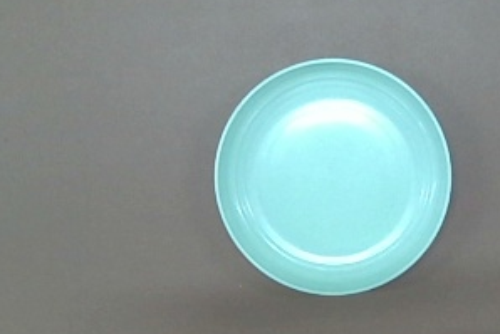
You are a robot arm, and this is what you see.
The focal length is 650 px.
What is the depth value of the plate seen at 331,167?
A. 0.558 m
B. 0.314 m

A.

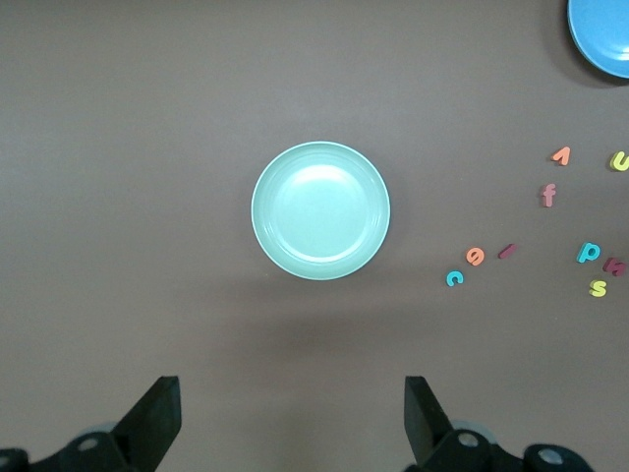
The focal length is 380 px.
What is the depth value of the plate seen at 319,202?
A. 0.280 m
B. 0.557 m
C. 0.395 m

B.

